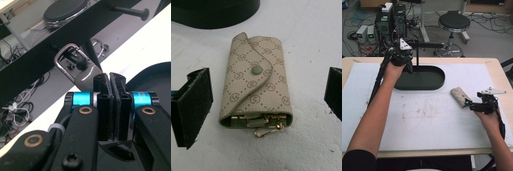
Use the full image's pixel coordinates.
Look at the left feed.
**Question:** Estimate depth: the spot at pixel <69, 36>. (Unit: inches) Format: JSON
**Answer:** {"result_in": 5.3}

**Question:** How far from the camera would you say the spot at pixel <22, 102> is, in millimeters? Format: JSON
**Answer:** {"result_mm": 1372}

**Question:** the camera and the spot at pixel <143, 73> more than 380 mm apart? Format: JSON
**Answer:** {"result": false}

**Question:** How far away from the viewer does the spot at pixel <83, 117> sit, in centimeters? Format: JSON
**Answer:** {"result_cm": 7.0}

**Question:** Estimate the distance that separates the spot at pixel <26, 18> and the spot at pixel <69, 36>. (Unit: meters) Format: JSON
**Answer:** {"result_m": 1.596}

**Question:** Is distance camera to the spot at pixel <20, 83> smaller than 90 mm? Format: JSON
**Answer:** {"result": false}

